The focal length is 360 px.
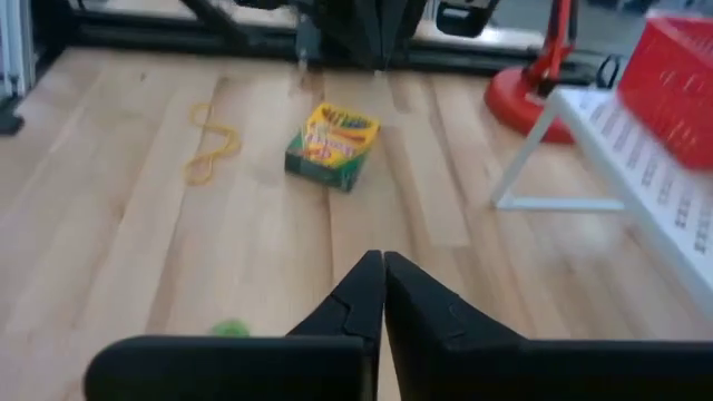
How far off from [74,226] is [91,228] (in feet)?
0.048

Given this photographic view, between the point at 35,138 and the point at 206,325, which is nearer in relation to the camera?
the point at 206,325

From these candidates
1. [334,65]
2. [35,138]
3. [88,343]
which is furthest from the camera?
[334,65]

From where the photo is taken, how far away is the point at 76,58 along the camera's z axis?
460 millimetres

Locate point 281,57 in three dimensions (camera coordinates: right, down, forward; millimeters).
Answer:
(-103, -209, 513)

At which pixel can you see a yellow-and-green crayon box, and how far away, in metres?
(331, 146), 0.371 metres

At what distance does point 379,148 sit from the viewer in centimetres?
42.1

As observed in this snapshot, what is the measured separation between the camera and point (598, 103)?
28.0cm

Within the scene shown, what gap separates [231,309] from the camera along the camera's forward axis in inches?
10.93

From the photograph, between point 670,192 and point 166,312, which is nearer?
point 670,192

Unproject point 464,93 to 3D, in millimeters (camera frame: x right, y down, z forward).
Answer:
(162, -162, 526)

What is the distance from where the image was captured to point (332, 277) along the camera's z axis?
0.306m

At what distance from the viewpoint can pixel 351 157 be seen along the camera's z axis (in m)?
0.364

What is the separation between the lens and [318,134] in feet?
1.248

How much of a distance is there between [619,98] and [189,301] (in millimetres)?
373

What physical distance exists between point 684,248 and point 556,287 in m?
0.148

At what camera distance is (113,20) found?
0.501 metres

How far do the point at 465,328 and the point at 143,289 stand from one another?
0.942 feet
